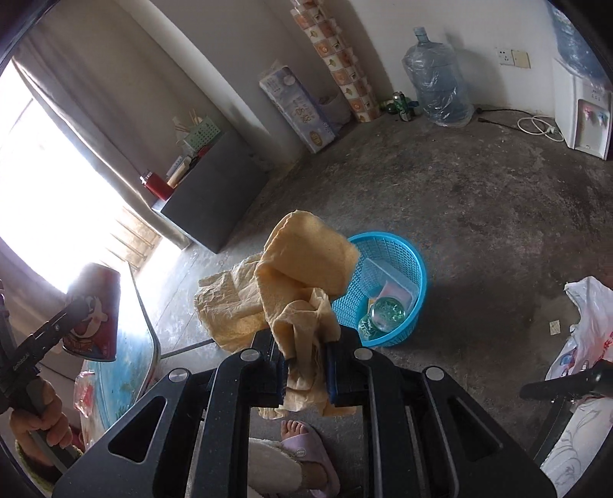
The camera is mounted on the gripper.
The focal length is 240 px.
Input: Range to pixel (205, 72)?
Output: It's roughly 90.1 cm from the lens.
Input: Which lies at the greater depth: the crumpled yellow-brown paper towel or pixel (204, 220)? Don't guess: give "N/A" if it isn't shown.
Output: Pixel (204, 220) sits farther back.
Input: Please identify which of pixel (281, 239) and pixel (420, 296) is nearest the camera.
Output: Looks like pixel (281, 239).
